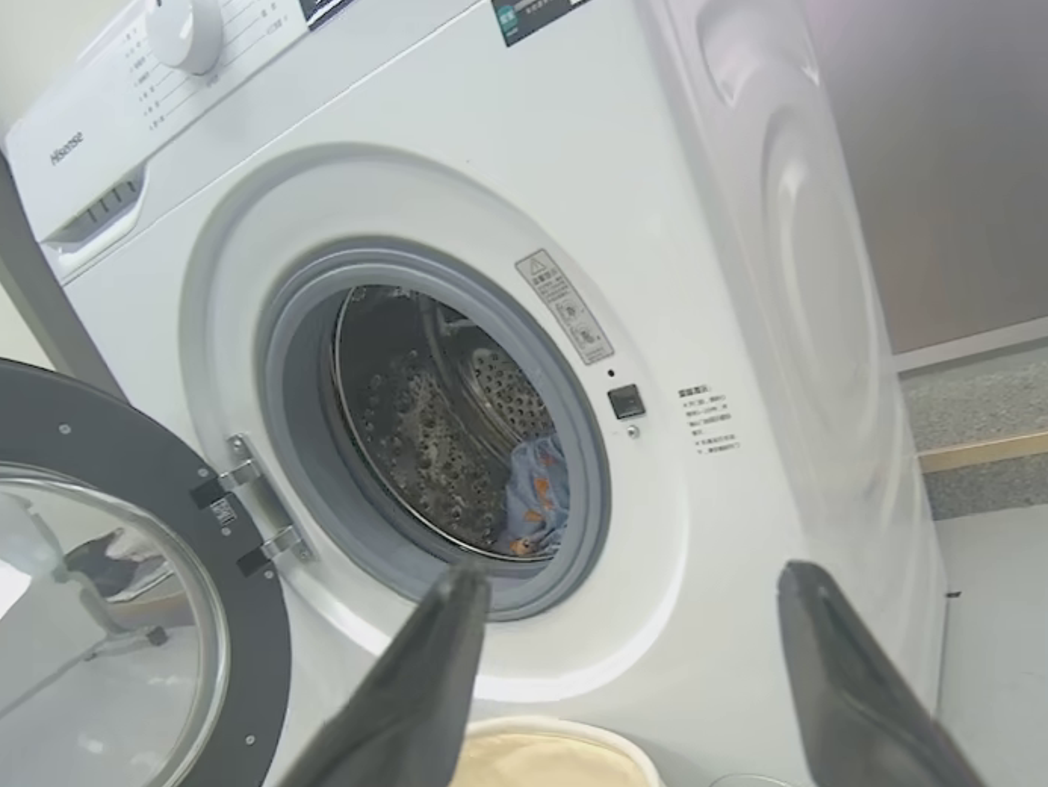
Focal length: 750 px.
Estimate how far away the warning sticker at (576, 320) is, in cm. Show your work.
Actual size ≈ 7.9 cm
Edge pixels: (530, 256), (602, 357)
Size in the image = sqrt((602 - 530)^2 + (357 - 256)^2) = 124 px
Distance from the camera = focal length * actual size / size in the image = 750 * 7.9 / 124 = 47.8 cm
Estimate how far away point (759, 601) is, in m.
0.514
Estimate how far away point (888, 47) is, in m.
1.088
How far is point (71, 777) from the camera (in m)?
0.532
